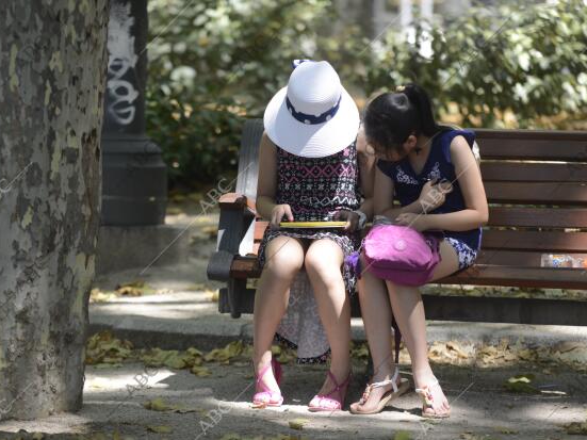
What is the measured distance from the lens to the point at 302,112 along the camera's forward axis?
31.8 ft

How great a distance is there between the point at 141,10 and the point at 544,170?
5455mm

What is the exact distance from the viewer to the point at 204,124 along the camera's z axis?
18.5 metres

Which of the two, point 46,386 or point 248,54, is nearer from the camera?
point 46,386

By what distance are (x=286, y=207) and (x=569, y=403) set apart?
1299mm

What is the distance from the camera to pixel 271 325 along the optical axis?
9.57 metres

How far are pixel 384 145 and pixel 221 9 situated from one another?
10710mm

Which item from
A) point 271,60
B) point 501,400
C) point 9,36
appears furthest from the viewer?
point 271,60

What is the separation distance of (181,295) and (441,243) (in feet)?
15.7

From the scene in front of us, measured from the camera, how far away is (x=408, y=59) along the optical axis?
722 inches

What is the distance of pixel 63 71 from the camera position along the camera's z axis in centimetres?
860

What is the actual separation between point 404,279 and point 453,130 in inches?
30.6

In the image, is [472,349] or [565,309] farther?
[472,349]

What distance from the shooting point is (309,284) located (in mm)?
9914

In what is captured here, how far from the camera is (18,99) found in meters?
8.47

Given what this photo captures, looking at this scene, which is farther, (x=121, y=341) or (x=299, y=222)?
(x=121, y=341)

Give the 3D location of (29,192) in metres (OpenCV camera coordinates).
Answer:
(-0.86, -0.09, 8.57)

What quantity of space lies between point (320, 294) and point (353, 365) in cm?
185

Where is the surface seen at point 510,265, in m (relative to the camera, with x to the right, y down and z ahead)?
(0.84, 0.18, 10.11)

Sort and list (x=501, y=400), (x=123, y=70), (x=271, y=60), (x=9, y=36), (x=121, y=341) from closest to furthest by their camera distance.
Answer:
(x=9, y=36) → (x=501, y=400) → (x=121, y=341) → (x=123, y=70) → (x=271, y=60)

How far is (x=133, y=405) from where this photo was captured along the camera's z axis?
381 inches

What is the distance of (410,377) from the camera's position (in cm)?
1060

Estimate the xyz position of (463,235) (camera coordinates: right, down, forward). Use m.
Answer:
(0.62, 0.06, 9.61)
